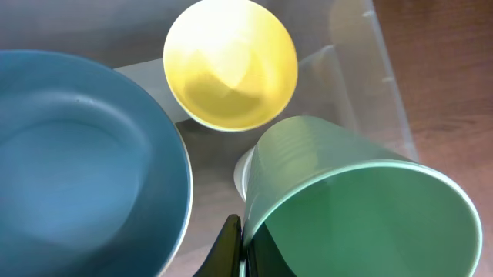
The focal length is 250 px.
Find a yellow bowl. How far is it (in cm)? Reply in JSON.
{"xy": [229, 53], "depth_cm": 26.5}
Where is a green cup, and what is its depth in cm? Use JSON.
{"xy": [367, 215], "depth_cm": 13.5}
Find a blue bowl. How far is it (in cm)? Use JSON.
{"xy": [96, 177], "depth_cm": 22.6}
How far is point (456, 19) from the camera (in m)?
0.395
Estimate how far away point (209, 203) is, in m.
0.275
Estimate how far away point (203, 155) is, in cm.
27.7
